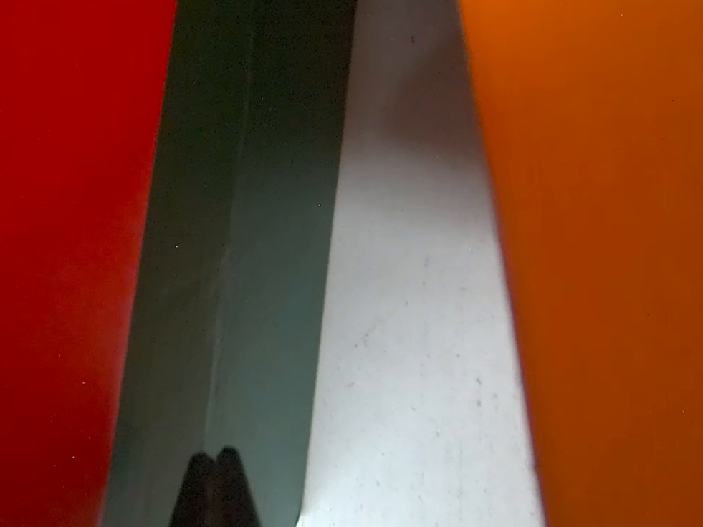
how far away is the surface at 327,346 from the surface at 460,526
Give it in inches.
2.6

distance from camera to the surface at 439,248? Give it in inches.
6.9

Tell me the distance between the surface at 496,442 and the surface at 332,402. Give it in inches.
2.1

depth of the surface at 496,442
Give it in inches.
6.8

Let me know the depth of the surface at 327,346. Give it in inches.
7.5

